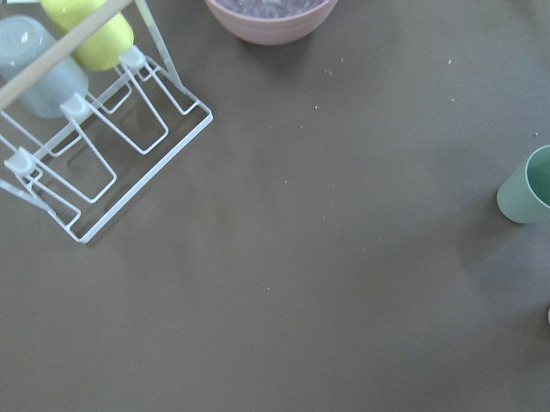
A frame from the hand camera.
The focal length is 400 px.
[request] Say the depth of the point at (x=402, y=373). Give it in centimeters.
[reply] 44 centimeters.
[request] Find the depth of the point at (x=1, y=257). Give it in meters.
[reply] 0.48 meters.
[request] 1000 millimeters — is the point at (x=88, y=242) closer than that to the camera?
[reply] Yes.
